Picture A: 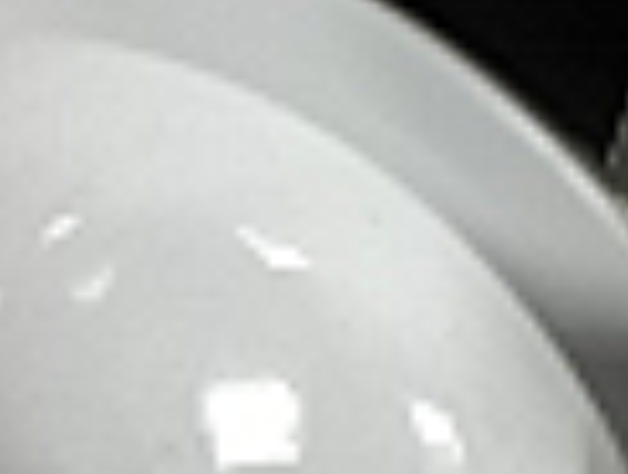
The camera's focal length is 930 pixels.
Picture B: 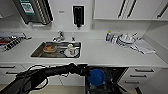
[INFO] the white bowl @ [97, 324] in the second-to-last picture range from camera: 16.1 cm
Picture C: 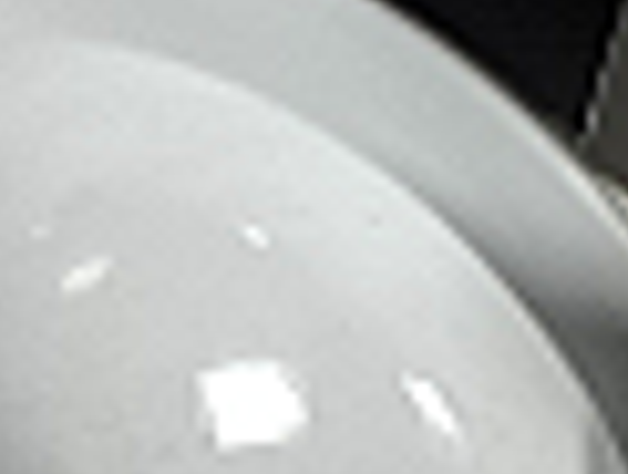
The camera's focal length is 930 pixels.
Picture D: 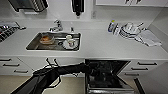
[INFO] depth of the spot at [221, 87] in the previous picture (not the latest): 13.5 cm
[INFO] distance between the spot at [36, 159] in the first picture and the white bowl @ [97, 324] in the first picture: 2.8 cm
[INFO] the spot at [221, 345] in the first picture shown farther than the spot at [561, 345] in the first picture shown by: 4.3 cm
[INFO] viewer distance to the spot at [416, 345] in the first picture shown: 13.7 cm
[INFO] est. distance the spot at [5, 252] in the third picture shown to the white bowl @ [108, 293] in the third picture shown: 1.8 cm
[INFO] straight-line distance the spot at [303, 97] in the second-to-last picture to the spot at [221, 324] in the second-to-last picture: 5.2 cm
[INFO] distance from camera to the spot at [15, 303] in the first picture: 16.4 cm
